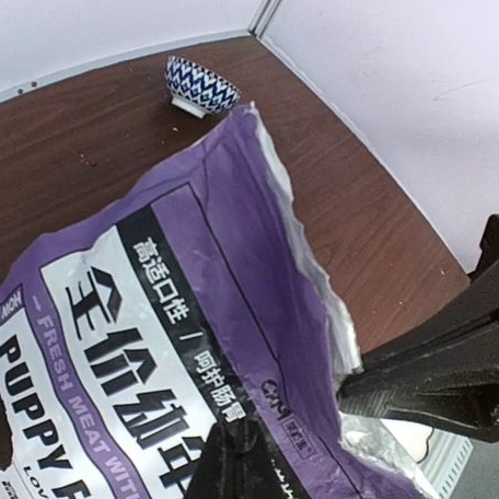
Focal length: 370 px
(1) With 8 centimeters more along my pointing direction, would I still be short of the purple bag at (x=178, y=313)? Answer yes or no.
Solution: no
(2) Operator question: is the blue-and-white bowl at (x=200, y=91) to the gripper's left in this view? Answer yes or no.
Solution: yes
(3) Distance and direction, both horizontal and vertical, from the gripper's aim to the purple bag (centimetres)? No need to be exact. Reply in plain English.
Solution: Go 2 centimeters left and 0 centimeters up.
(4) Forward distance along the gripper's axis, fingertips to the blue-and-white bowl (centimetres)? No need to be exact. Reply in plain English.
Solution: About 42 centimeters, forward only.
